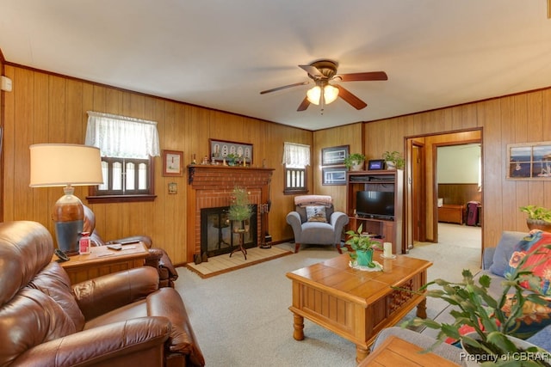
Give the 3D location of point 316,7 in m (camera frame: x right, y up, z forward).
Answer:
(0.29, 1.27, 1.84)

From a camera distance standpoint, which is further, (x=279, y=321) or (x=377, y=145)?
(x=377, y=145)

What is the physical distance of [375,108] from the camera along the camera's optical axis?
4.31m

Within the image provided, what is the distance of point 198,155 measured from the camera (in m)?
4.16

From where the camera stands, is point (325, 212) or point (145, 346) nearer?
point (145, 346)

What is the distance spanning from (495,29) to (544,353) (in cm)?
249

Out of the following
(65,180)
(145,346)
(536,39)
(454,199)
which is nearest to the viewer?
(145,346)

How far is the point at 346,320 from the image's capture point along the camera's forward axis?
183cm

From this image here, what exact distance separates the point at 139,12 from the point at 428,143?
18.1 ft

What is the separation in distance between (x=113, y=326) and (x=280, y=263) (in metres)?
3.06

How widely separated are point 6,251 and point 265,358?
1658 mm

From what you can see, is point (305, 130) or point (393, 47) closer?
point (393, 47)

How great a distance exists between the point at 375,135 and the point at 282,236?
2.79 metres

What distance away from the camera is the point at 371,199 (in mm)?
4836

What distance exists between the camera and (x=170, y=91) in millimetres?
3492

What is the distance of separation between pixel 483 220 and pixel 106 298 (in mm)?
4743

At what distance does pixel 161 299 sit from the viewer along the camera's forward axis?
1654 mm

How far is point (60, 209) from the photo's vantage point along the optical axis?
6.59 ft

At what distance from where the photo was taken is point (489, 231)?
3783 mm

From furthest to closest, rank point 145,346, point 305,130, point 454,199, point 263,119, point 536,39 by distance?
point 454,199 > point 305,130 > point 263,119 > point 536,39 > point 145,346

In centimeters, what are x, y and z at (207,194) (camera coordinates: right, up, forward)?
(-111, -18, 422)

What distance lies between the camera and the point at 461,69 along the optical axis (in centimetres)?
281

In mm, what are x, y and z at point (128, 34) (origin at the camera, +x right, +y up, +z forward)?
(-1247, 1266, 2178)
